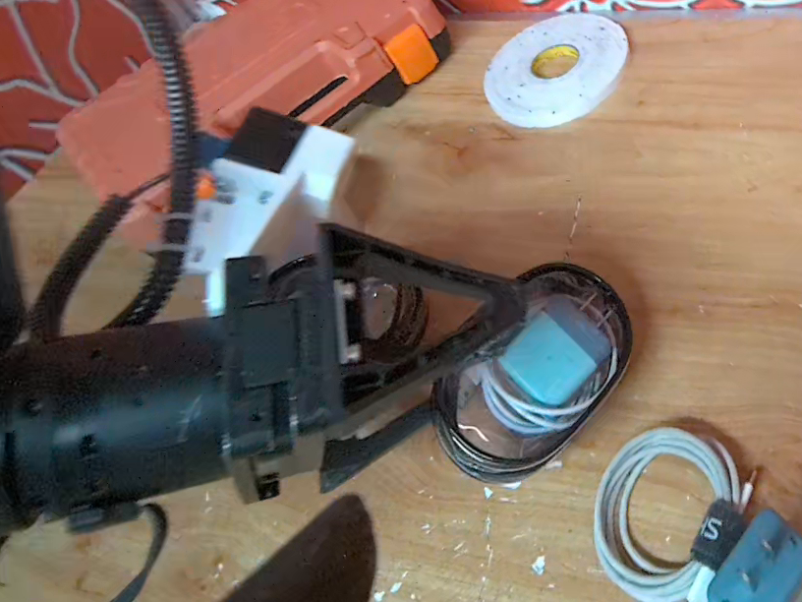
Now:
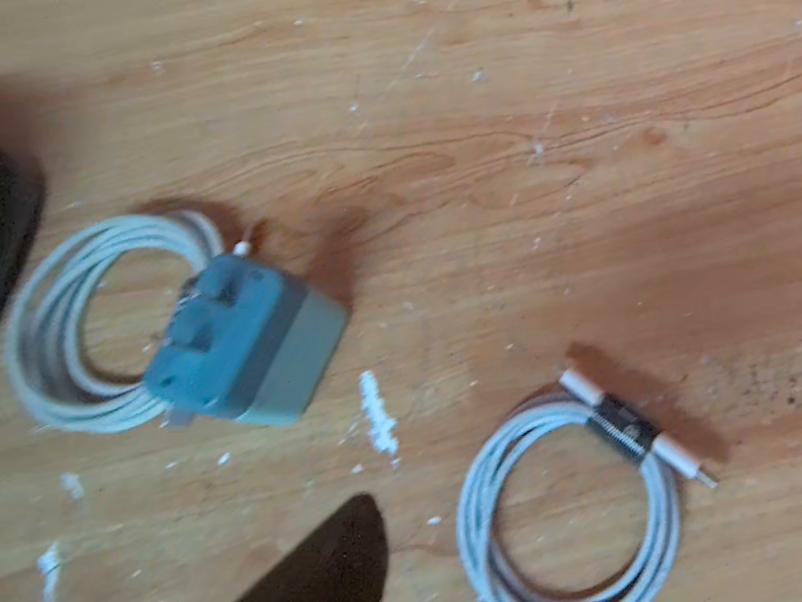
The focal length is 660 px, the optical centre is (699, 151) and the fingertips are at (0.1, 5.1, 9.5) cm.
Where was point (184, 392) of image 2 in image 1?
[696, 596]
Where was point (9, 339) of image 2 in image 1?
[596, 491]
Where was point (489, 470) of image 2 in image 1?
out of view
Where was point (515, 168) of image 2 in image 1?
out of view
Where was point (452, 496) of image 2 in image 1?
out of view
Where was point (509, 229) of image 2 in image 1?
out of view
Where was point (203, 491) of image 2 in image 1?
out of view
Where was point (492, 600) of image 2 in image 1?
out of view
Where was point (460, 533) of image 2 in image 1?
out of view
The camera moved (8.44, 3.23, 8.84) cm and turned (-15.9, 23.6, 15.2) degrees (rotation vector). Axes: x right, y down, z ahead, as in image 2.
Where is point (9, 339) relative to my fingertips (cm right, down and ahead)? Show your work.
Match in image 1: (596, 491)
Lens distortion: small
Corrected for the turn = (596, 491) rotated by (15.9, -23.6, -15.2) degrees = (389, 362)
Shift in x = 389 - 9 = 380 px
Pixels from centre = 389 - 699 = -310 px
Depth = (focal length * move right - pixels from centre * move ahead) / shift = (660 * 8.44 - (-310) * 8.84) / 380 = (5570.4 - (-2740.4)) / 380 = 8310.8 / 380 = 21.9 cm
Right of the camera ~ -22.9 cm
Down from the camera ~ 5.9 cm
Offset = (right, down, depth) - fingertips = (-22.9, 5.9, 21.9) - (0.1, 5.1, 9.5) = (-23.0, 0.8, 12.4) cm
Would closing now pinch that exact spot? no
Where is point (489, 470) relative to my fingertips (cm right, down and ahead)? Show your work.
Match in image 1: out of view, so can't triangulate
Estimated depth ~ 21.6 cm
Right of the camera ~ -6.9 cm
Down from the camera ~ 9.8 cm
Offset = (right, down, depth) - fingertips = (-6.9, 9.8, 21.6) - (0.1, 5.1, 9.5) = (-7.0, 4.7, 12.1) cm
Would closing now pinch that exact spot? no
